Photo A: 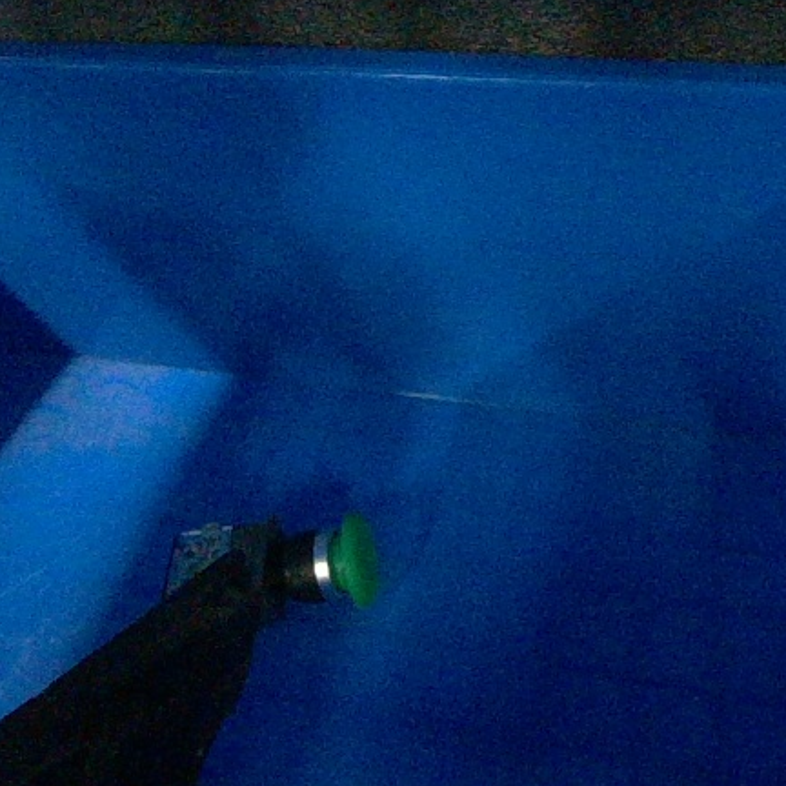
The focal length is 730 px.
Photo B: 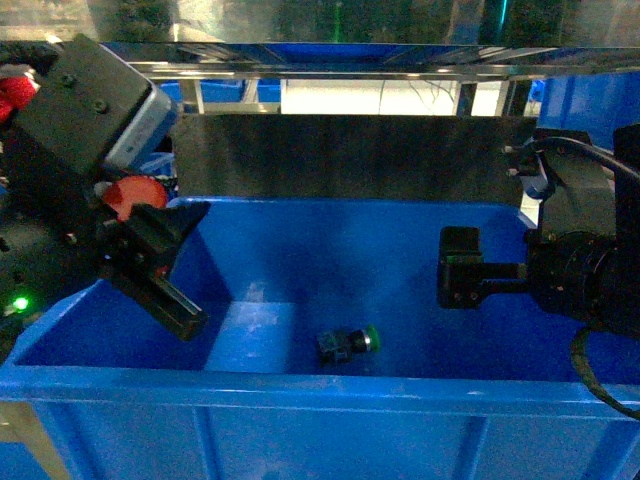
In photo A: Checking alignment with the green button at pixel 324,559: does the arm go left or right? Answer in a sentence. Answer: It's left for the green button at pixel 324,559.
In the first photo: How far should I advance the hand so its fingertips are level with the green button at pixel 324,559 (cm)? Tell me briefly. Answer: 13.4 cm or so.
